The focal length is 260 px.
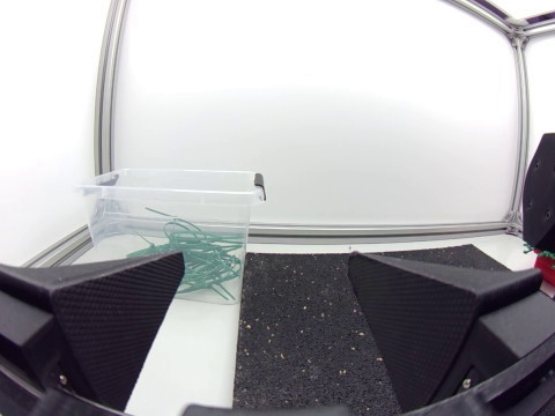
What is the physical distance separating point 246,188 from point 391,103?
427mm

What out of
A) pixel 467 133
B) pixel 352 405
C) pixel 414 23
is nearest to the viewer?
pixel 352 405

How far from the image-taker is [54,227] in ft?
1.258

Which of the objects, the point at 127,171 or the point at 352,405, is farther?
the point at 127,171

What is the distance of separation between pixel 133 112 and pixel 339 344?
24.80 inches

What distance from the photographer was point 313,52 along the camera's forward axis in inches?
20.95

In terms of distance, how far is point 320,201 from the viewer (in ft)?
2.100

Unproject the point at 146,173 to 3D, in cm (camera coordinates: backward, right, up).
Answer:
(-45.9, -25.3, 6.3)

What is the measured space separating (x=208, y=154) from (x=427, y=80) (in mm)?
613

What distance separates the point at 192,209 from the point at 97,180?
21.7 centimetres

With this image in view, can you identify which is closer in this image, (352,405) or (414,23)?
(352,405)

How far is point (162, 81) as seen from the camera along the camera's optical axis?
0.520 metres

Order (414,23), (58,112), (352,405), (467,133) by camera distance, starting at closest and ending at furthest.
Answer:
(352,405), (58,112), (414,23), (467,133)

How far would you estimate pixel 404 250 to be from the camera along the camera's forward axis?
599 mm

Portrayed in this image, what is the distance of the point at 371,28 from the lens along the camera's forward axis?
1.707 feet

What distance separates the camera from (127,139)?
0.552 meters

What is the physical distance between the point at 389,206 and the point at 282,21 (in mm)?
542

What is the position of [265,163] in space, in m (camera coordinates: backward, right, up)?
(-0.601, -0.028, 0.103)

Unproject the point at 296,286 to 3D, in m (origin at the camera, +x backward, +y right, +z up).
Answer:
(-0.412, 0.031, -0.127)

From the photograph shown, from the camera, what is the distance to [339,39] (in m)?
0.526

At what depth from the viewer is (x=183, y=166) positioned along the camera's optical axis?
58.5 cm

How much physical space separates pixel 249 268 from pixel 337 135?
0.366 meters
